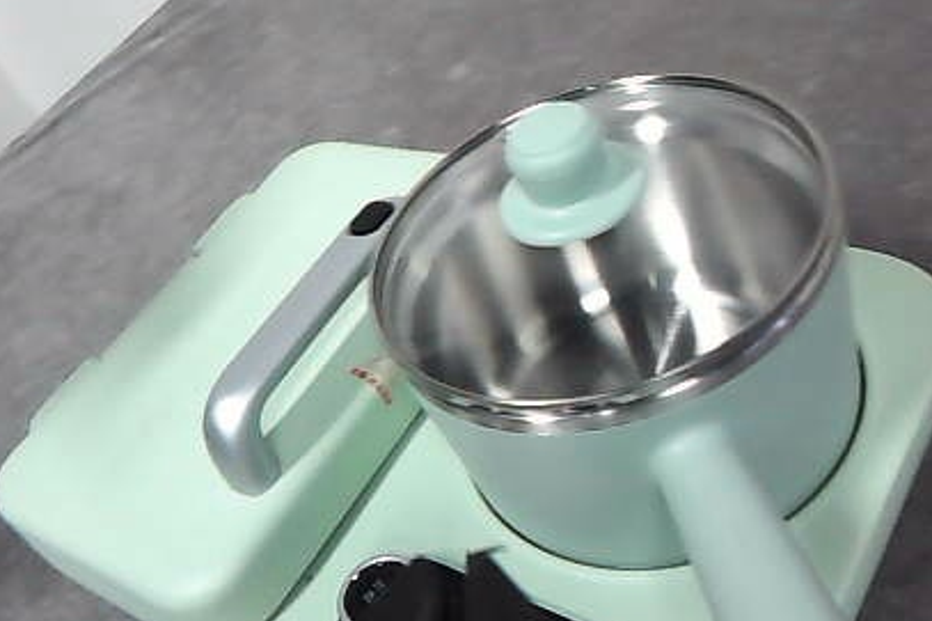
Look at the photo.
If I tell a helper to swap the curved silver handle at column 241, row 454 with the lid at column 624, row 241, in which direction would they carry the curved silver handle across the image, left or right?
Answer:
Right.
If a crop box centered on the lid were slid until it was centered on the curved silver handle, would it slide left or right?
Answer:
Left.
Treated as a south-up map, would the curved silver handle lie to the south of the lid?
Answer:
No.
